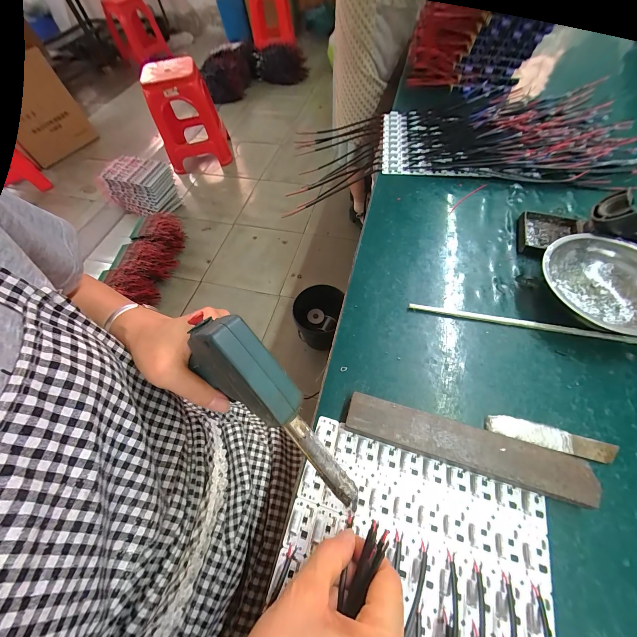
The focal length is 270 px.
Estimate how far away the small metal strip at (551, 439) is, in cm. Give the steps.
Opposite edges: (484, 419), (616, 457)
True span ~ 12.2 cm
Span in pixels = sqrt((616 - 484)**2 + (457 - 419)**2) = 137 px
Distance from the camera = focal length * true span / span in pixels = 270 * 12.2 / 137 = 24.0 cm
